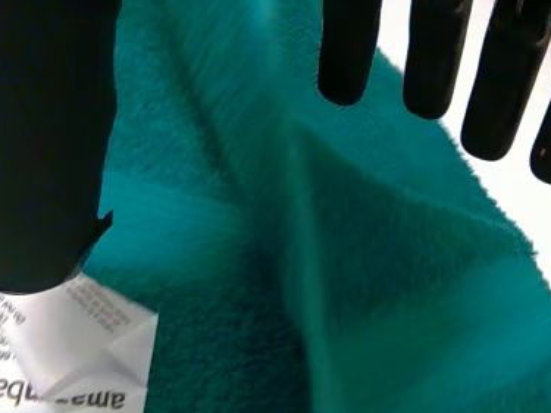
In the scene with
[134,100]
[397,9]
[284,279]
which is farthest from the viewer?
[397,9]

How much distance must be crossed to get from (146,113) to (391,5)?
0.801 ft

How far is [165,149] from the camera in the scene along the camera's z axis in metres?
0.221

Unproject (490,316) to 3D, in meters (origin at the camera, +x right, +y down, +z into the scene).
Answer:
(0.082, 0.042, 0.212)

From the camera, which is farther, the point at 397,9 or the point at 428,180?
the point at 397,9

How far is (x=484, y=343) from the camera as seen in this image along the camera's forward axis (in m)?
0.202

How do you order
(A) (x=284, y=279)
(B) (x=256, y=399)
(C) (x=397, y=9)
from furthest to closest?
1. (C) (x=397, y=9)
2. (A) (x=284, y=279)
3. (B) (x=256, y=399)

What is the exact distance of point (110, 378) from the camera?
15.1 cm

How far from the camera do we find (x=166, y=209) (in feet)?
0.662

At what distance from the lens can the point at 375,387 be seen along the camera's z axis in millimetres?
173

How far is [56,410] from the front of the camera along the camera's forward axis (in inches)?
5.62

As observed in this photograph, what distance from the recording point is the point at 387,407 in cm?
17.0

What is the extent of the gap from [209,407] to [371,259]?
8.3 cm

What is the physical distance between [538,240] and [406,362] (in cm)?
12.8

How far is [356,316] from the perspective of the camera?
0.189 metres

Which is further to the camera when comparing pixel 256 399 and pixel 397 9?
pixel 397 9

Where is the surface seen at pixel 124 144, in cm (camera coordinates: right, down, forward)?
(-5.3, -2.2, 21.6)

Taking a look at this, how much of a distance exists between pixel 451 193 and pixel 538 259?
0.170ft

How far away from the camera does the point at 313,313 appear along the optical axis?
184 mm

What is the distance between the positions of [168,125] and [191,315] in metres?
0.085

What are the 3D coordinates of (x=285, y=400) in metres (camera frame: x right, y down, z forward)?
(0.003, 0.056, 0.164)

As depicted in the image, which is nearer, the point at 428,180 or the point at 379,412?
the point at 379,412

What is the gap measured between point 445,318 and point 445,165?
3.97 inches
